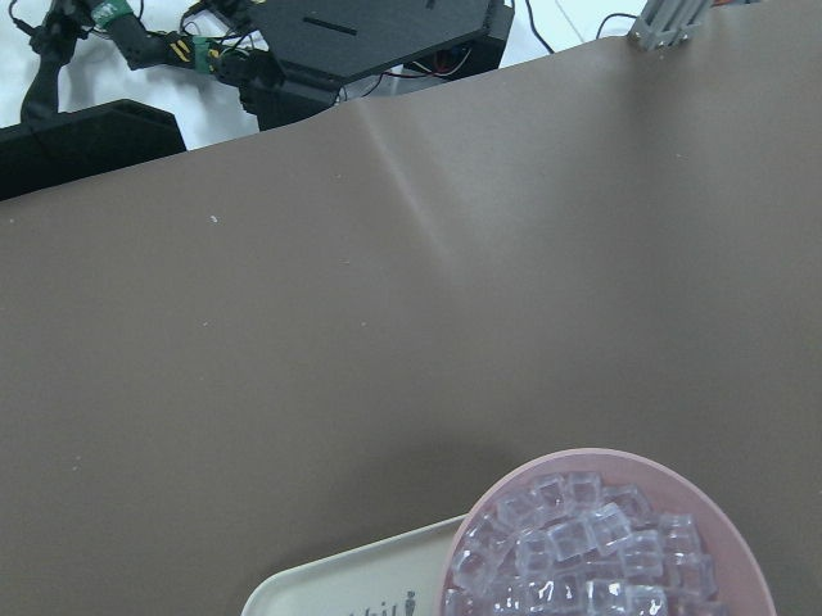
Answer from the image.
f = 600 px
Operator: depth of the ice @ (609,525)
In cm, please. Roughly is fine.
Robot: Roughly 38cm from the viewpoint.
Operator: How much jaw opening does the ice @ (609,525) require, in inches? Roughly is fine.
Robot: About 1in.
